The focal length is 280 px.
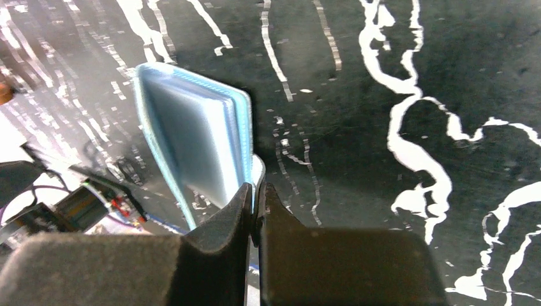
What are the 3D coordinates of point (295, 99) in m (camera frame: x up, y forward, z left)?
(0.027, 0.130, -0.011)

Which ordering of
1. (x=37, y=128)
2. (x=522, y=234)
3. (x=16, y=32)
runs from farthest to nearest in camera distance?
(x=37, y=128) > (x=16, y=32) > (x=522, y=234)

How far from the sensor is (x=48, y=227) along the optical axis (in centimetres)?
36.8

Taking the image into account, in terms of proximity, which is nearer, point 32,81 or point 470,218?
point 470,218

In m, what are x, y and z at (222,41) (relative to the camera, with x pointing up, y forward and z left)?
(0.055, 0.133, 0.024)

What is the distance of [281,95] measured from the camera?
134 mm

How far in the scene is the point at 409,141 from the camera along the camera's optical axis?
11.2 centimetres

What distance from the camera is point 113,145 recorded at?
0.30 meters

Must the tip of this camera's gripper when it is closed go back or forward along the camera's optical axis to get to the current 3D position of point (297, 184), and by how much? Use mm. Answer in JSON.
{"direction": "forward", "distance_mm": 20}

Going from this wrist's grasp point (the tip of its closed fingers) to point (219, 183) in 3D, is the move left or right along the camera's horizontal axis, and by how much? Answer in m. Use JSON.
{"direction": "left", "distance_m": 0.032}

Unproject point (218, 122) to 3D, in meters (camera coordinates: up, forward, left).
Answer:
(0.020, 0.162, 0.031)

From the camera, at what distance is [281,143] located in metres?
0.15

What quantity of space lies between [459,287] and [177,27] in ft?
0.67

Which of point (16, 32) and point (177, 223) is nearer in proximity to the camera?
point (16, 32)

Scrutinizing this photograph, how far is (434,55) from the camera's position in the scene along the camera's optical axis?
0.09 meters

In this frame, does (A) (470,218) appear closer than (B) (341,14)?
No

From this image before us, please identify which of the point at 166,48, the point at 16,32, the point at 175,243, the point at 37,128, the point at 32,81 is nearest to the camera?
the point at 175,243

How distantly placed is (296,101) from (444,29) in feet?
0.21

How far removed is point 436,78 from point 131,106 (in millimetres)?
215

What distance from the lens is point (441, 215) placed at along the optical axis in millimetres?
126

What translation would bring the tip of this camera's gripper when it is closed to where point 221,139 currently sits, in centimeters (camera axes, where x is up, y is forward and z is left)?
(2.8, 2.3, 2.3)

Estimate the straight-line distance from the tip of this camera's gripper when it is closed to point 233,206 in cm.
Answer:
4.5

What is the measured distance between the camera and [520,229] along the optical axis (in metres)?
0.11

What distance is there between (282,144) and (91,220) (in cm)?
39.5

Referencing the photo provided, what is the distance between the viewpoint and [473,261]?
0.13 m

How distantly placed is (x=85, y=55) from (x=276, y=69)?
17.6 cm

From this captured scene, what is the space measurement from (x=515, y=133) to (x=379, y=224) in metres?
0.08
